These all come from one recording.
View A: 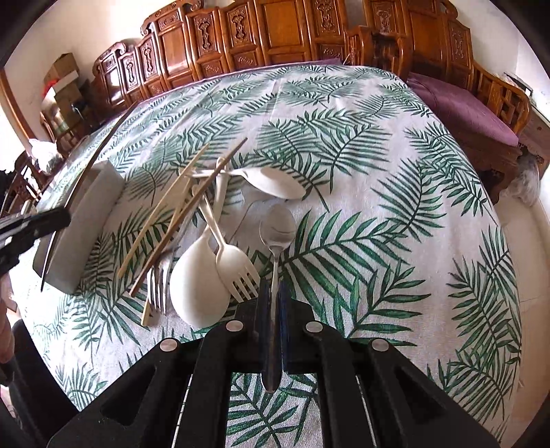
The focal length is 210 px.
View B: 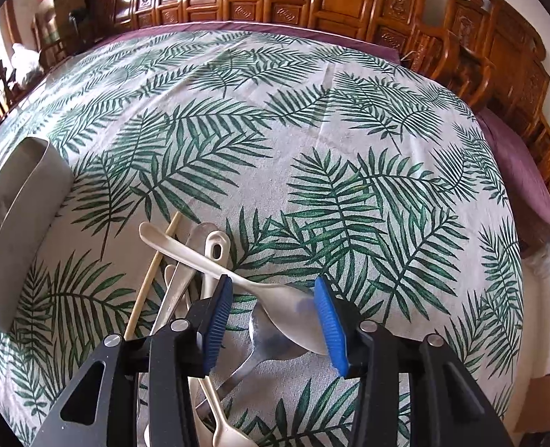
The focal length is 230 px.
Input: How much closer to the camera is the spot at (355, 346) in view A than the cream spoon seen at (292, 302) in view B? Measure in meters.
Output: 0.048 metres.
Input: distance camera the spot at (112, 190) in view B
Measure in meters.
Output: 0.172 metres.
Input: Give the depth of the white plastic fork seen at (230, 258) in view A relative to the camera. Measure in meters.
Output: 0.150 metres.
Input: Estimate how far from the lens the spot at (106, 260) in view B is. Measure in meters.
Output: 0.143 metres.
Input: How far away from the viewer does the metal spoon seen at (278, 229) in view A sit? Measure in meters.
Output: 0.170 metres.
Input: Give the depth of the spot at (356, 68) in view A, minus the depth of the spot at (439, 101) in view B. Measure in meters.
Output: 0.111 metres.
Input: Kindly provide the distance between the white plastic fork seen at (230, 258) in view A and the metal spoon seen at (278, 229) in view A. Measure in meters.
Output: 0.045 metres.
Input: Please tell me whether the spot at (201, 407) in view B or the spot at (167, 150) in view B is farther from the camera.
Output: The spot at (167, 150) in view B.
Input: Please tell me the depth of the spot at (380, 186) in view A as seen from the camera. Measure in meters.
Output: 0.189 metres.
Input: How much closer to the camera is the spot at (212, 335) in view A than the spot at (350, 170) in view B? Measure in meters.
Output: 0.121 metres.
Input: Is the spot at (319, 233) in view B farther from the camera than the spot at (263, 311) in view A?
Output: Yes.
